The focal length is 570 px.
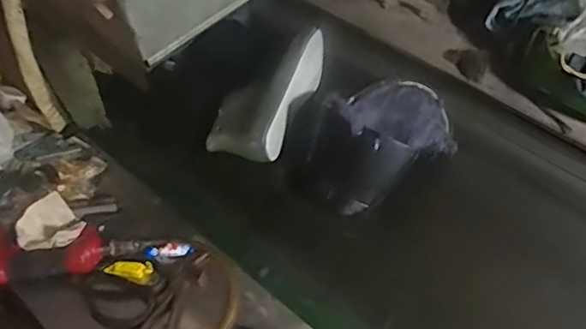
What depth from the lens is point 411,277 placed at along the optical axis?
0.75 m

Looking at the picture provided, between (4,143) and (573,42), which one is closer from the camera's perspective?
(573,42)

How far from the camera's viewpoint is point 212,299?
2.369ft

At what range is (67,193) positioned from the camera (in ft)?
3.00

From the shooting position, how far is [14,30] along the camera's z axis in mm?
508

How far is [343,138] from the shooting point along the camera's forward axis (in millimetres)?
823

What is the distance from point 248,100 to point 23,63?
0.43 meters

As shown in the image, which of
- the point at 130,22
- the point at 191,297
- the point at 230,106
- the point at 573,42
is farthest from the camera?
the point at 230,106

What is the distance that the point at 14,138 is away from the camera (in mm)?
1006

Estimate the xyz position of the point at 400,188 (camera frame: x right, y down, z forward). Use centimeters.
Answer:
(15.0, 3.4, 79.0)

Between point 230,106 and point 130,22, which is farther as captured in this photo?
point 230,106

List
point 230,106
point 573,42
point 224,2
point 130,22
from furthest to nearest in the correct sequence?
point 230,106
point 573,42
point 224,2
point 130,22

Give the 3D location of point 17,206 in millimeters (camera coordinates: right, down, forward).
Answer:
(-437, 67, 899)

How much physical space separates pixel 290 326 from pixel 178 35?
1.324 feet

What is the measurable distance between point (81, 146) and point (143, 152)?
0.12 metres

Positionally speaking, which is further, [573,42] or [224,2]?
[573,42]

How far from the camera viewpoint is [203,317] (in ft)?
2.33

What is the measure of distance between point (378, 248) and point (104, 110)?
57.0cm

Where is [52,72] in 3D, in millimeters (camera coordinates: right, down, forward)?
(-411, -158, 970)

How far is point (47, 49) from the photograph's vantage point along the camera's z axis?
90.7 centimetres

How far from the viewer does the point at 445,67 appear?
3.360 feet

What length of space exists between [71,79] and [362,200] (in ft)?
1.87

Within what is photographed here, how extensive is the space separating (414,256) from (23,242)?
540 mm
